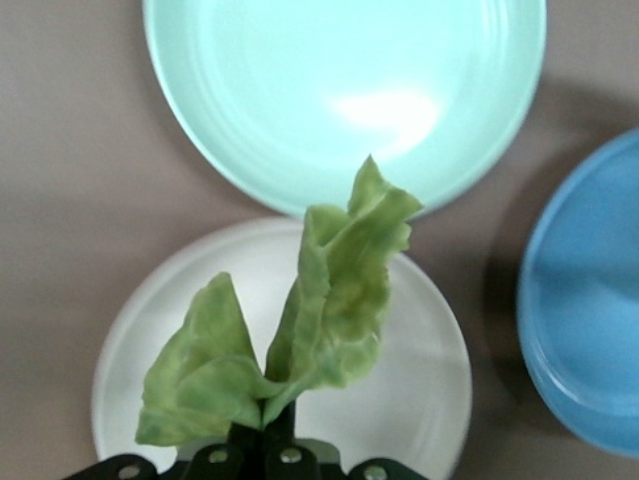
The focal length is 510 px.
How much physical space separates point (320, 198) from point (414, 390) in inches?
4.75

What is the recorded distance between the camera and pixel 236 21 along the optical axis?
251mm

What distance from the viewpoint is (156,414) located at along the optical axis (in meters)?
0.143

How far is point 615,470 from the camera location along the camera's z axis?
1.102ft

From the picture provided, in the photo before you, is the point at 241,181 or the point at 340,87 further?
the point at 340,87

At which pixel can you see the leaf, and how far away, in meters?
(297, 327), 0.129 meters

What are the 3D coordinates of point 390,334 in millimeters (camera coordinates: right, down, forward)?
(39, 52, 282)

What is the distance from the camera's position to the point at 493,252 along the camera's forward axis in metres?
0.301

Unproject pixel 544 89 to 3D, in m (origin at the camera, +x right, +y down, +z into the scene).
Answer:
(0.128, -0.086, 0.295)

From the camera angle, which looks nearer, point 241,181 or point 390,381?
point 241,181

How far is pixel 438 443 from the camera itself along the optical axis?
0.286 m

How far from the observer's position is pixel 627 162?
0.969ft

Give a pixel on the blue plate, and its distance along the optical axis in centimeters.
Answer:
(593, 314), 31.1 centimeters

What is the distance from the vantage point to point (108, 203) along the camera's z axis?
258 millimetres

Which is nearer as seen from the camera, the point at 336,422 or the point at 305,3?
the point at 305,3

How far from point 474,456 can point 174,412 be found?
0.777 ft

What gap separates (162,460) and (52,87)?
195 mm

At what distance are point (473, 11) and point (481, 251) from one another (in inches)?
5.15

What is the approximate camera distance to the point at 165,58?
0.233 metres
